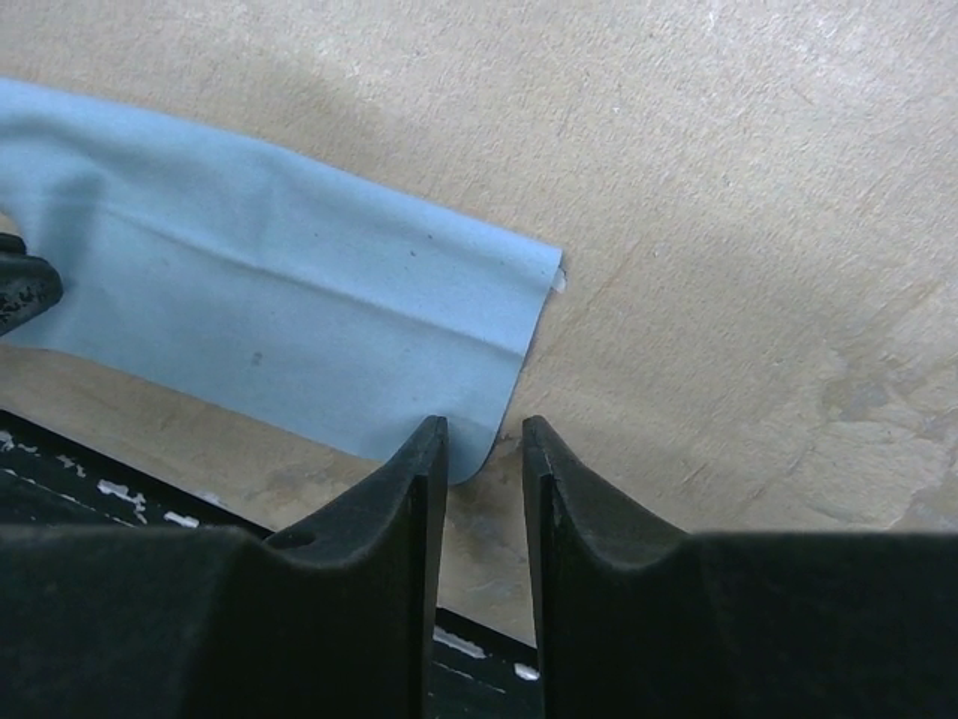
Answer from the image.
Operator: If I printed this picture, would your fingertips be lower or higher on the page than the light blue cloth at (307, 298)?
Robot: Lower.
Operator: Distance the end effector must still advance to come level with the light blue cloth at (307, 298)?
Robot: Approx. 0.024 metres.
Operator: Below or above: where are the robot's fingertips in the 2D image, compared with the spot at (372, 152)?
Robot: Below.
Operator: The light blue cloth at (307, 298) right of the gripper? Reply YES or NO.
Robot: NO
